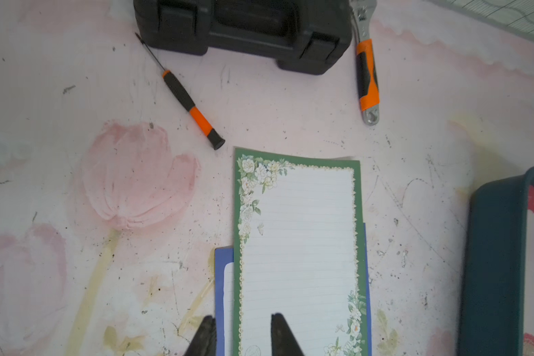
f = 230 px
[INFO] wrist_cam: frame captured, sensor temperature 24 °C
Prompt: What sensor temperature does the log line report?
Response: 24 °C

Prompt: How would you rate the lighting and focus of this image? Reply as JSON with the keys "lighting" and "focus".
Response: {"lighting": "dim and soft", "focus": "slightly soft"}

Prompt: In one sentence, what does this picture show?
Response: It shows hand tools, a black case and bordered paper laid out on a flower-patterned surface, with part of a blue container at the side.

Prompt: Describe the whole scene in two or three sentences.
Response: A pale surface with a faded pink floral pattern is seen from above, with a screwdriver, an adjustable wrench and a black plastic case near the top. White sheets of paper with a green floral border lie in the middle over something with a blue edge. A dark blue container is partly visible at the right, and dark gripper tips show at the bottom.

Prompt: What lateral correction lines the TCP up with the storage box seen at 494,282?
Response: right 13.0 inches

